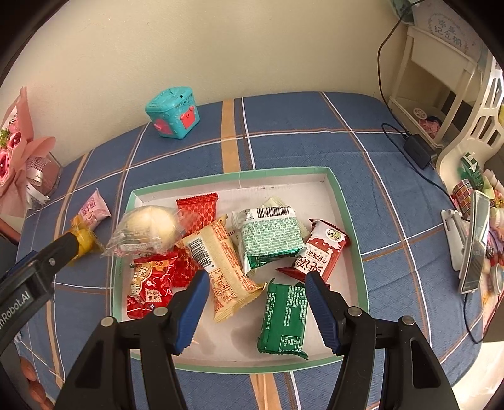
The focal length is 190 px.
Query: What's the distance to the red-and-white packet at (321, 252) from the camera position?
Result: The red-and-white packet at (321, 252) appears at a camera distance of 7.7 inches.
Query: The beige barcoded packet at (227, 265) to the light green packet at (271, 235), how far?
Result: The vector from the beige barcoded packet at (227, 265) to the light green packet at (271, 235) has a length of 2.0 inches.
Query: Set the gripper width for the light green packet at (271, 235): how wide is it?
Result: To fit around the light green packet at (271, 235), the fingers should spread 2.4 inches.
Query: Can you tell me which is farther away, the shallow green-rimmed tray or the dark green packet at (283, 319)?
Result: Of the two, the shallow green-rimmed tray and the dark green packet at (283, 319), the farther is the shallow green-rimmed tray.
Query: distance from camera to the red candy-style wrapper?
Result: Measured from the camera, the red candy-style wrapper is 6.8 inches away.
